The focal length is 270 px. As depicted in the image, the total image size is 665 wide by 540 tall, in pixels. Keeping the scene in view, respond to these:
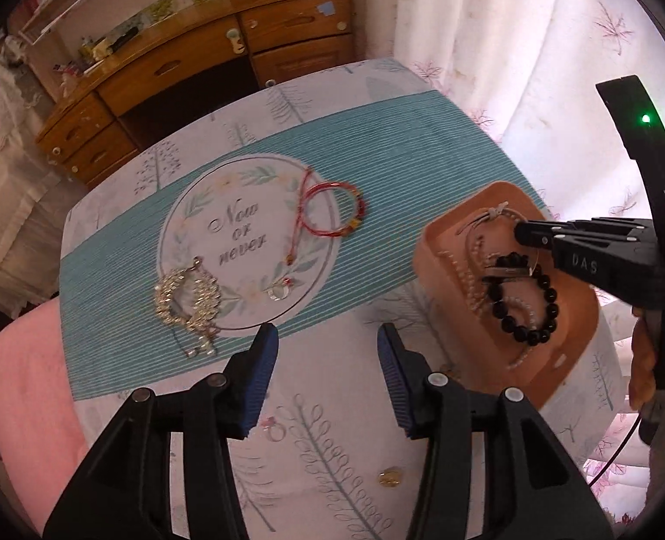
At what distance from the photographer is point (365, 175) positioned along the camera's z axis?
268 mm

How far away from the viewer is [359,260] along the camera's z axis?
23.8 cm

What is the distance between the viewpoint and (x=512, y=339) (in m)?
0.196

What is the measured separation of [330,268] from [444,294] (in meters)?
0.101

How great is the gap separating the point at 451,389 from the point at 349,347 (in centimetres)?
14.8

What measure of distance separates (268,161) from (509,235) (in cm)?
27.9

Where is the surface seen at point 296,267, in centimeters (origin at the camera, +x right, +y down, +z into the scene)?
(-3.2, -0.2, 24.0)

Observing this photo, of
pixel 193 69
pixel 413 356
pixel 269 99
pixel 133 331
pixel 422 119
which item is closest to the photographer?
pixel 413 356

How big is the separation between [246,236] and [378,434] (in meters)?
0.220

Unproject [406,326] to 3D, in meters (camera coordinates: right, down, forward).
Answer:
(0.063, 0.048, 0.217)

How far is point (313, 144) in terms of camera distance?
288mm

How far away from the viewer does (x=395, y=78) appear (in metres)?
0.330

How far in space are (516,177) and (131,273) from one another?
485mm

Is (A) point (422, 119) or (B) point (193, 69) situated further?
(B) point (193, 69)

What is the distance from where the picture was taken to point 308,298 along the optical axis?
23.0cm

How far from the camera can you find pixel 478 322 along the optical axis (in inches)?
6.60

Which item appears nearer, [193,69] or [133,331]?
[133,331]

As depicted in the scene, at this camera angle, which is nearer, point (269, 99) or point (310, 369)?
point (310, 369)

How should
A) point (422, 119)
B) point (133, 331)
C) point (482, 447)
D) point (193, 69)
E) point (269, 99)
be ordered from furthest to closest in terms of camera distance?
point (193, 69) > point (269, 99) > point (422, 119) > point (133, 331) > point (482, 447)

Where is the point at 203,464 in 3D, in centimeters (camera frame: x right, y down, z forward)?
(-3.0, 4.6, 4.5)

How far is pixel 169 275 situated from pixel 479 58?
580mm

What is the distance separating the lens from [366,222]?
0.250m

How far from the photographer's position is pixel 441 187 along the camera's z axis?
258 millimetres
